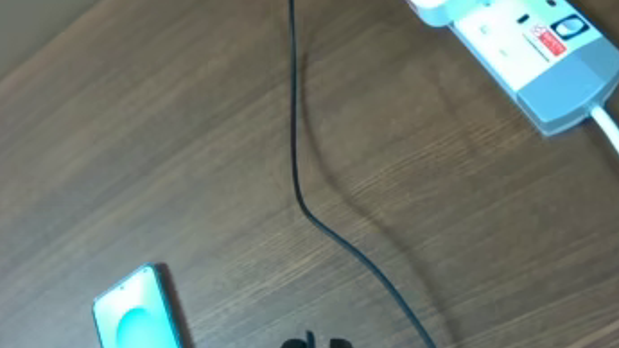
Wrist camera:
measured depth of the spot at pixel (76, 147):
561 millimeters
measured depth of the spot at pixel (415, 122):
414 millimeters
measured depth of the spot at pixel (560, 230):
350 millimeters
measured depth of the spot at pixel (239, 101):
490 millimeters
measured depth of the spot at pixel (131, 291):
468 millimeters
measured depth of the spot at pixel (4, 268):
553 millimeters
